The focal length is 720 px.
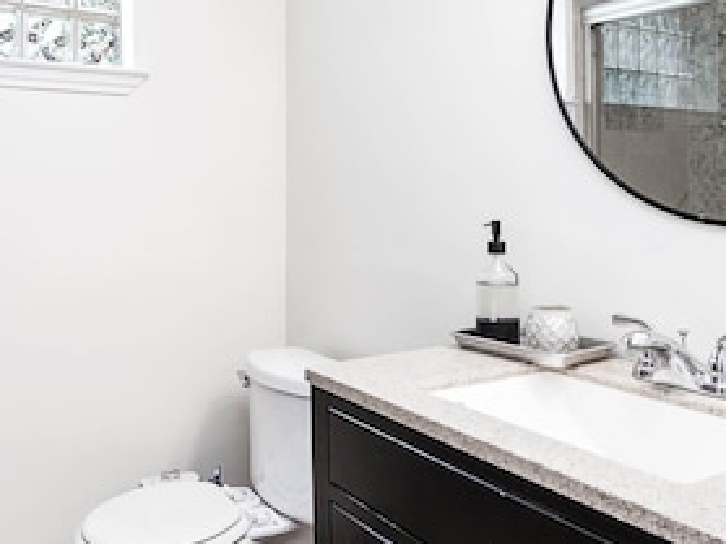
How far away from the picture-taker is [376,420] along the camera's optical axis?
3.99 feet

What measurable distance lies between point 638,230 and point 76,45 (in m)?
1.68

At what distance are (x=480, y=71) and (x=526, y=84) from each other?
0.15 meters

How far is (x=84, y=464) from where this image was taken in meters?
2.15

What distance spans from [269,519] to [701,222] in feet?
4.16

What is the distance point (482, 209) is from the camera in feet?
5.64

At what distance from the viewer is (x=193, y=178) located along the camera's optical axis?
226 cm

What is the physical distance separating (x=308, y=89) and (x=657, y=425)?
1.49 meters

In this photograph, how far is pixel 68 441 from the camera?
2118 mm

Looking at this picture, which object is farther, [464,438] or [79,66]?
[79,66]

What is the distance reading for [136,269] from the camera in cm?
218

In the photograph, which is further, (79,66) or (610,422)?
(79,66)

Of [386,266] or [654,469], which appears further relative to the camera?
[386,266]

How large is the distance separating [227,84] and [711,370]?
164cm

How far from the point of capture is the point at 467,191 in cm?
175

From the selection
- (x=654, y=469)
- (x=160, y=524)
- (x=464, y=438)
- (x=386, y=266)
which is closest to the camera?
(x=464, y=438)

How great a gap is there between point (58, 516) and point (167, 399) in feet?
1.47

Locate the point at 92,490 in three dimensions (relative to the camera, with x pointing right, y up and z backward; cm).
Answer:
(-82, -65, -217)

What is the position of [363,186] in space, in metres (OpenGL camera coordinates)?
(-0.01, 0.26, -2.09)

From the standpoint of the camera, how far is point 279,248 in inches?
97.3

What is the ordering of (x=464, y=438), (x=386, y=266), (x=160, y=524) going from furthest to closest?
(x=386, y=266) → (x=160, y=524) → (x=464, y=438)

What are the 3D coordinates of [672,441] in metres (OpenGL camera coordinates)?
(0.45, -0.24, -1.20)

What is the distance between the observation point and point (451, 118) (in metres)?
1.78
